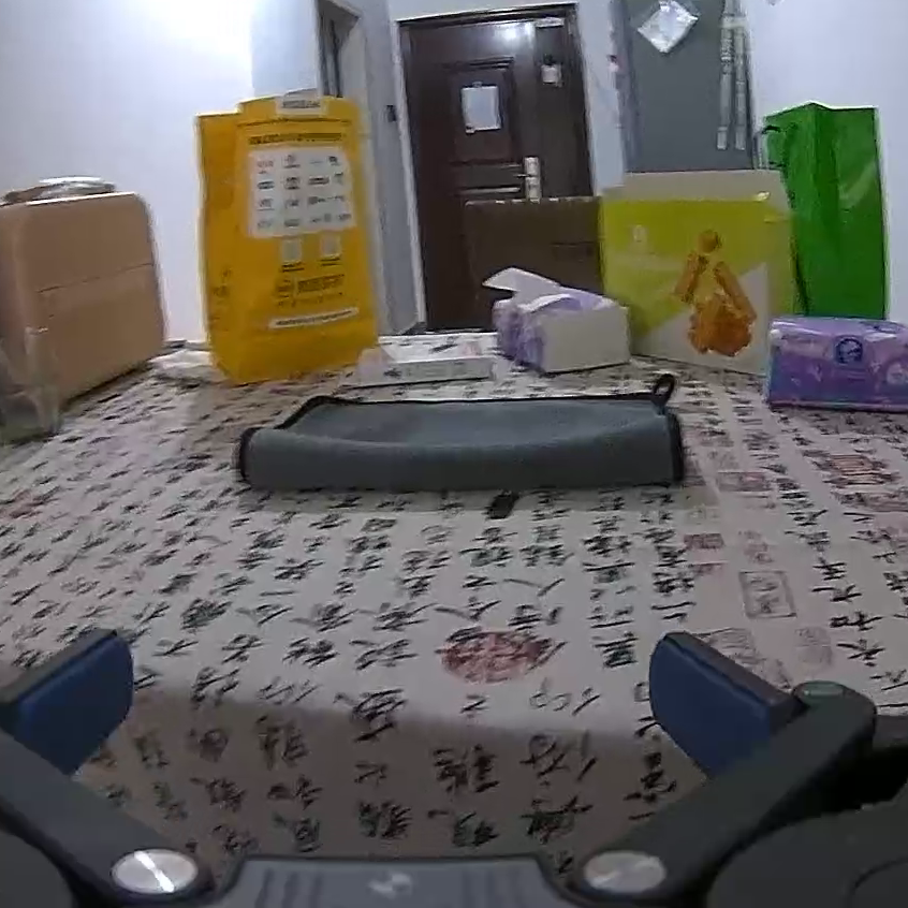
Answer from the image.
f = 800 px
Question: Does the purple tissue pack have to shift right or left so it's in the horizontal middle of the photo?
Answer: Left

Question: Would you say the box at (550, 327) is wider than 12 centimetres?
Answer: No

Question: hey, in this photo is the box at (550, 327) on the left or right side of the purple tissue pack?
Answer: Left

Question: in this photo, which way does the green bag at (823, 152) have to slide to end up at the box at (550, 327): right or left?
Answer: Left

Question: In the image, is the box at (550, 327) up or down from the green bag at (823, 152)?
Answer: Down

Question: If the robot picked up the green bag at (823, 152), which way would it have to carry it in the image to reach the purple tissue pack, down or up?
Answer: Down

